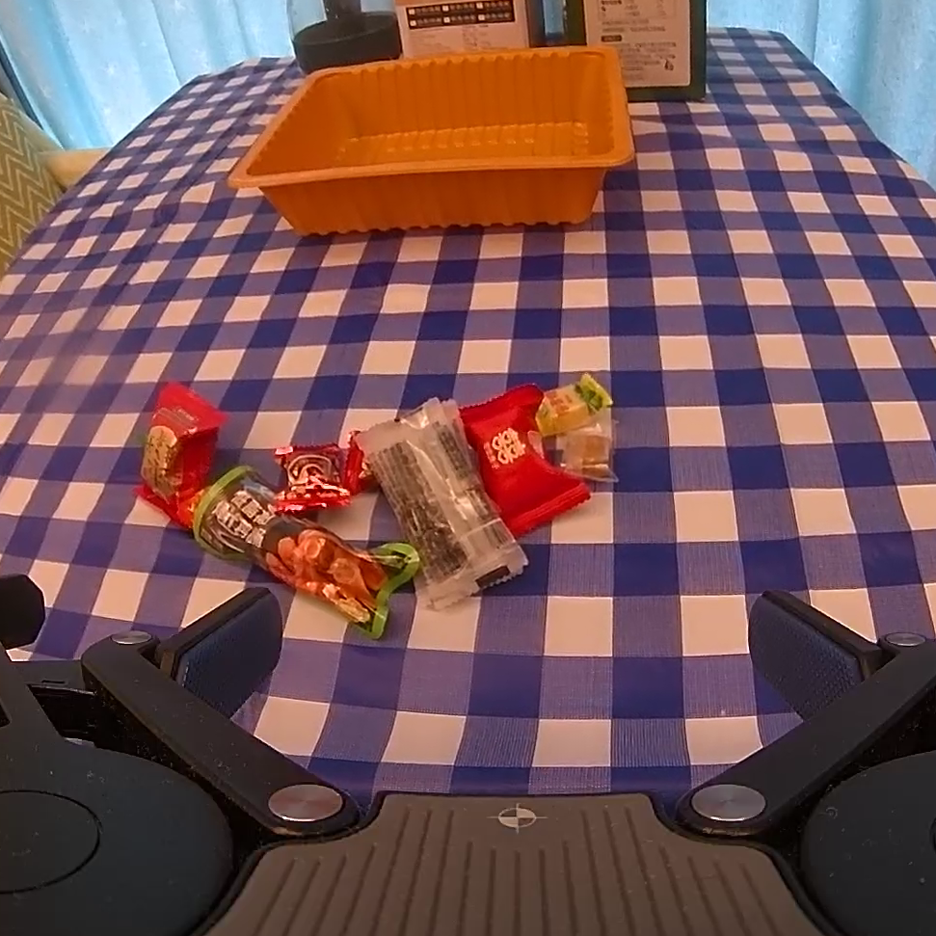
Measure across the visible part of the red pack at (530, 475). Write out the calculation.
Actual span ~ 6.2 cm
Opposite edges: (495, 398), (551, 519)
Apparent span = sqrt((551 - 495)**2 + (519 - 398)**2) = 133 px
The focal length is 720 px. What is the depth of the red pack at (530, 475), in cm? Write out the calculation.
Depth = focal length * actual span / apparent span = 720 * 6.2 / 133 = 33.6 cm
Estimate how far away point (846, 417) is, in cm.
34.8
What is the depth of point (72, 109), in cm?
127.3
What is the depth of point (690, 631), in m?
0.282
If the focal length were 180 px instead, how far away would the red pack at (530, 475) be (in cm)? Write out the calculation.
Depth = focal length * actual span / apparent span = 180 * 6.2 / 133 = 8.4 cm
